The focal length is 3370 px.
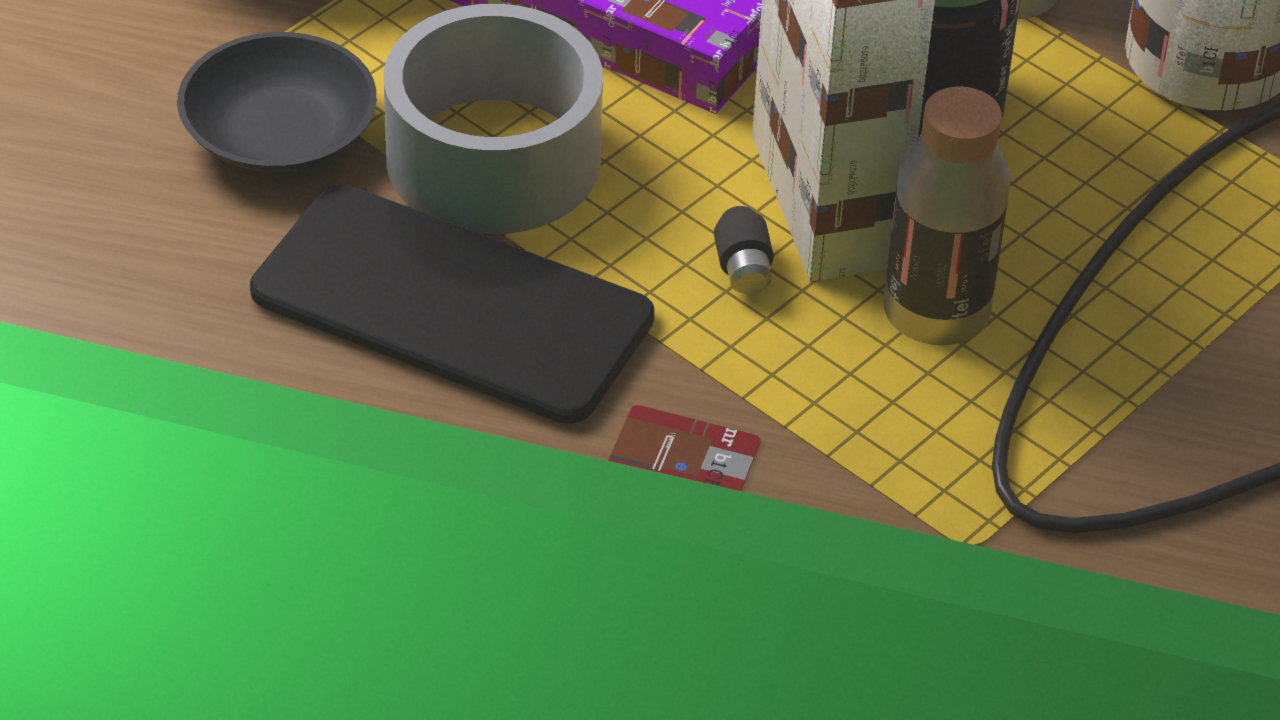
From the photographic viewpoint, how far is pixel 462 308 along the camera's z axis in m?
1.368

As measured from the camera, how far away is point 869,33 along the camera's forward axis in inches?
51.21

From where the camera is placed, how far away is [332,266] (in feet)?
4.534

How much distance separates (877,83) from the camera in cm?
132.1

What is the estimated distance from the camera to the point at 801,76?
4.444 feet

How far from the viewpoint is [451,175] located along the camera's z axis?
1.389 meters

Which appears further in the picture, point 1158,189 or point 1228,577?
point 1158,189

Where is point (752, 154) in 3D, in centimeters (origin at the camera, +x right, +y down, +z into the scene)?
(4.8, -8.8, 144.8)

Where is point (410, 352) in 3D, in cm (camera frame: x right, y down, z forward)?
(-9.2, -0.3, 135.1)

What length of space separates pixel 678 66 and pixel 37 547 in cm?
60.6

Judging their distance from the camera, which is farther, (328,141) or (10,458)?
(328,141)

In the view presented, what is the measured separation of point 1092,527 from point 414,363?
0.911ft

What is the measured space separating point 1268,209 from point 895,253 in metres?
0.184

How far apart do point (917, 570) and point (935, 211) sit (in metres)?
0.509

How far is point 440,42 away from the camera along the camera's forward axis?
1432 millimetres

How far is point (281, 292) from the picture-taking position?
4.497ft

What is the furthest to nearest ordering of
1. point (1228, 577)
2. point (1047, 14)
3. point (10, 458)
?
point (1047, 14)
point (1228, 577)
point (10, 458)
